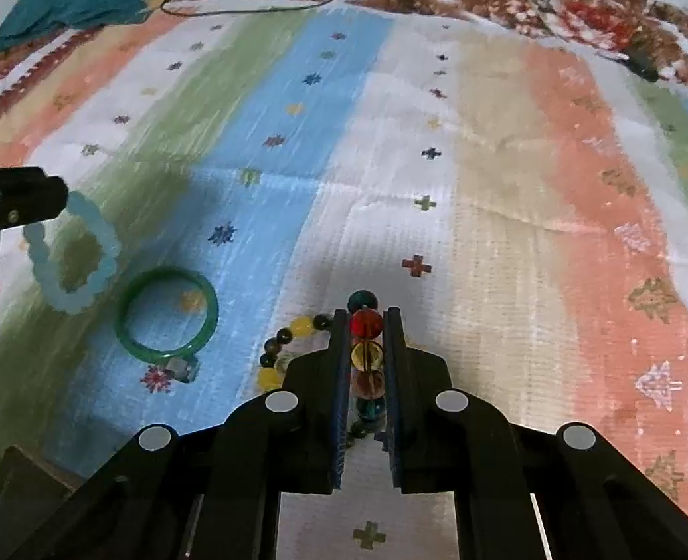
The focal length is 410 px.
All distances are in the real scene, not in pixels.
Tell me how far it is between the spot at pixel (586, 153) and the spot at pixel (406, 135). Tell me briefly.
About 7.5 inches, straight-line.
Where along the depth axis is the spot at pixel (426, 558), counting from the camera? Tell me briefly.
Close to 6.7 inches.
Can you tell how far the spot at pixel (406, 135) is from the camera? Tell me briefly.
About 13.9 inches.
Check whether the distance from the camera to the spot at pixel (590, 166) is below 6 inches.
no
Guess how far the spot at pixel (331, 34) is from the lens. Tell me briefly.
The depth is 19.0 inches.
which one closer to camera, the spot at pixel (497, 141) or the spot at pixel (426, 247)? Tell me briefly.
I'd say the spot at pixel (426, 247).
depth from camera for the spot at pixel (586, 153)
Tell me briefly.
Approximately 13.7 inches.
